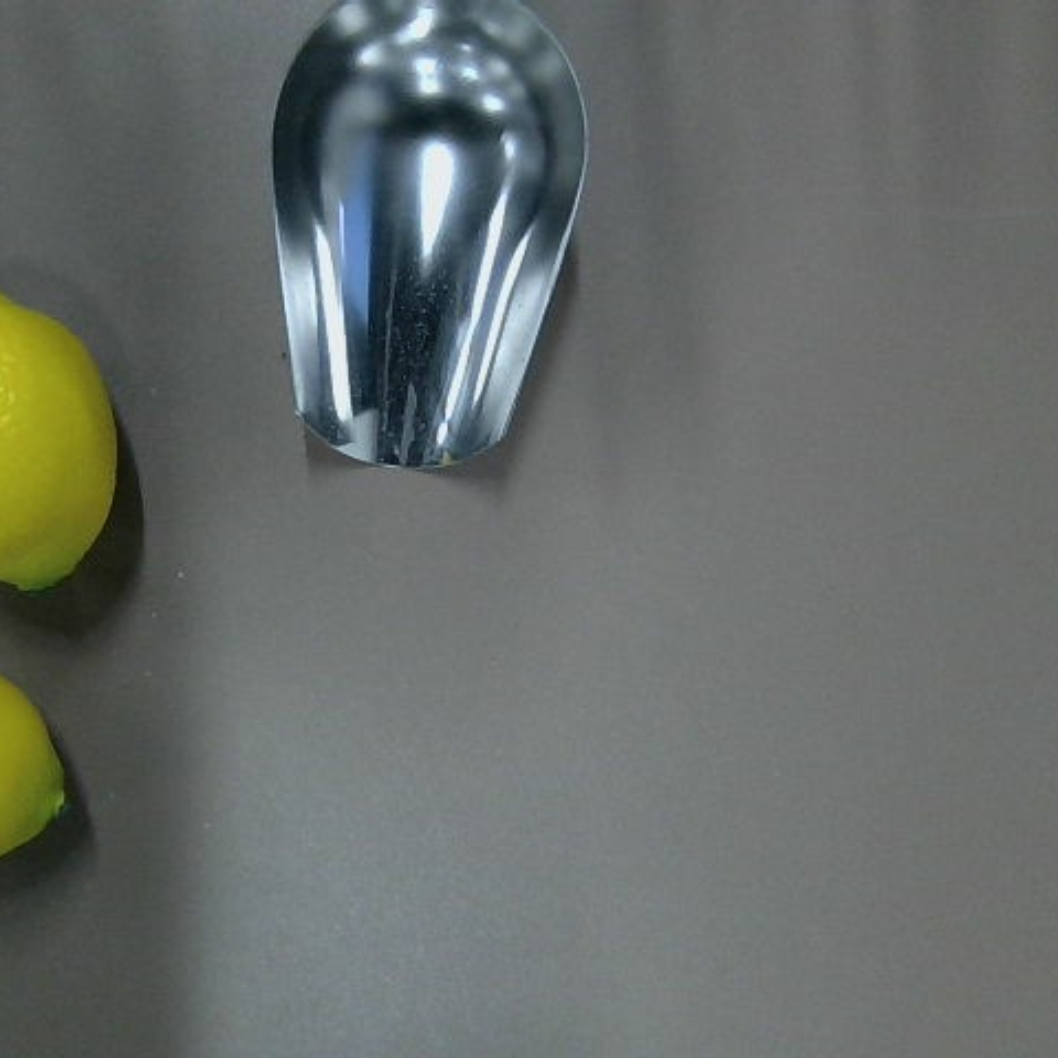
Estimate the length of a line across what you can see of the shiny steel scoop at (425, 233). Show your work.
Physical size ≈ 9.3 cm
Edges: (278, 233), (567, 233)
Apparent size = 567 - 278 = 289 px
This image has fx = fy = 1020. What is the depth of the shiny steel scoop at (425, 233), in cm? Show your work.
Distance from the camera = focal length · physical size / apparent size = 1020 · 9.3 / 289 = 32.8 cm
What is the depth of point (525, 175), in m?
0.320
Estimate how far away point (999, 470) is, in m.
0.365
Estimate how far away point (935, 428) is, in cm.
36.3
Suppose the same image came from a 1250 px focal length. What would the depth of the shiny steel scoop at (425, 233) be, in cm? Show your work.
Distance from the camera = focal length · physical size / apparent size = 1250 · 9.3 / 289 = 40.2 cm
